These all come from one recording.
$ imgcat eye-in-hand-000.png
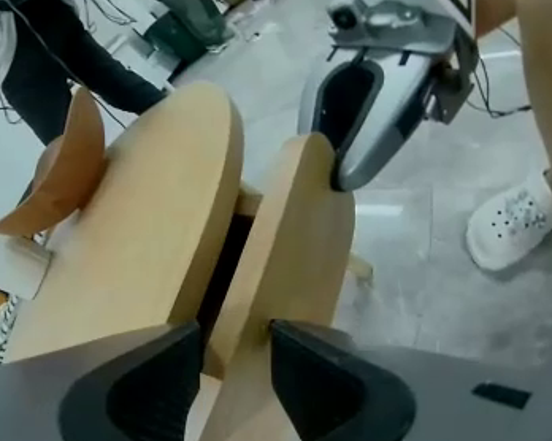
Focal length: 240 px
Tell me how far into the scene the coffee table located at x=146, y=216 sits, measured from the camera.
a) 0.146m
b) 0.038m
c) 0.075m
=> a
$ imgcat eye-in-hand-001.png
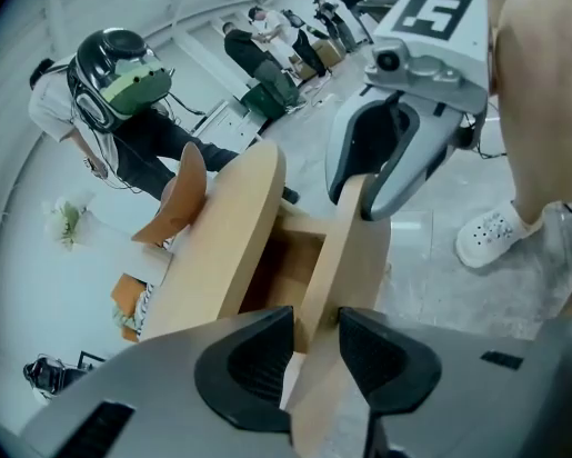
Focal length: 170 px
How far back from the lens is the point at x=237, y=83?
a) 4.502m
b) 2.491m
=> b
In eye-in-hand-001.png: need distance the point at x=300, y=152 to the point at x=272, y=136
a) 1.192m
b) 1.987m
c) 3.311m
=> a
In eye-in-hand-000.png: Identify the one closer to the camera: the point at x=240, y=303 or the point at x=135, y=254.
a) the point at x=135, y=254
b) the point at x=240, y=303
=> b
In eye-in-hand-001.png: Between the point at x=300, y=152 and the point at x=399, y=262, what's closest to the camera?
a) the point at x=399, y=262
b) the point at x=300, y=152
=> a
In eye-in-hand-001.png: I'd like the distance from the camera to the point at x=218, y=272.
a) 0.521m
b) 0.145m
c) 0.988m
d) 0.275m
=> b
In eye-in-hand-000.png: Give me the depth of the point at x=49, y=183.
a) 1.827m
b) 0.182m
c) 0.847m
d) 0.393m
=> b
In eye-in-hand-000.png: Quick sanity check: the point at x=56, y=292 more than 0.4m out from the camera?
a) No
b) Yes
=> a
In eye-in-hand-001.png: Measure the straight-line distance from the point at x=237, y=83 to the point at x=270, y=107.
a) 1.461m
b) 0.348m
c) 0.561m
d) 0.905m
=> d
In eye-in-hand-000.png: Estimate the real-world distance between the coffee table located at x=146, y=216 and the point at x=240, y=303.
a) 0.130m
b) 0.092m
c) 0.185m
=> b
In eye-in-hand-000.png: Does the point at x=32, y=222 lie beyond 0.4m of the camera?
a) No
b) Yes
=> a
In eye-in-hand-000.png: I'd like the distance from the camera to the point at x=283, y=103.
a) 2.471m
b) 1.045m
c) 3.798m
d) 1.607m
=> b
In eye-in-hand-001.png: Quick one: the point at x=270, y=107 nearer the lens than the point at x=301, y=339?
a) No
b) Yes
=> a
